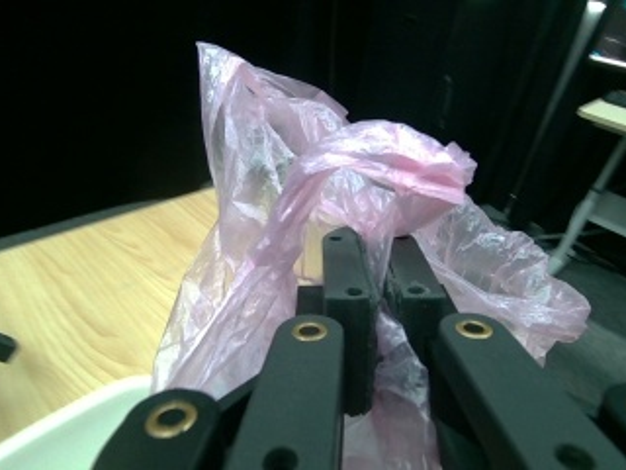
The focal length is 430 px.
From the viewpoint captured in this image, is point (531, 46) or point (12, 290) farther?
point (531, 46)

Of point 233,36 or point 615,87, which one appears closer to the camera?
point 233,36

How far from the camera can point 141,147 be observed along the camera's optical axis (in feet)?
4.07

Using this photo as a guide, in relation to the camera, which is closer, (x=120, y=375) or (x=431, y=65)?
(x=120, y=375)

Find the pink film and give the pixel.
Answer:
[347, 185]

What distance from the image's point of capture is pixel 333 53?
1.52 m

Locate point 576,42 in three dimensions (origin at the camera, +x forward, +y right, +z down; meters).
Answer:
(1.675, 1.072, -0.785)

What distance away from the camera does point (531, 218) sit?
6.829 feet

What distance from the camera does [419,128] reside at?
1602mm

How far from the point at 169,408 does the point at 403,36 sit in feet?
5.41

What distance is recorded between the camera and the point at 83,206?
1.19m

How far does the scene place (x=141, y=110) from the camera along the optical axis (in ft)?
3.91

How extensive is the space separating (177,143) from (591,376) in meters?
1.53

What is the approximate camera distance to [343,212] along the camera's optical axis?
117 millimetres

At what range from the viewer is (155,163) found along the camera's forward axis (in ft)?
4.25

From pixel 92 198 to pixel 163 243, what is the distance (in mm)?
713

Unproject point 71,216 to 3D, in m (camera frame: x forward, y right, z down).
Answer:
(1.176, -0.654, -0.050)

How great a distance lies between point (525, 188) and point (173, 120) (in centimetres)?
164.2
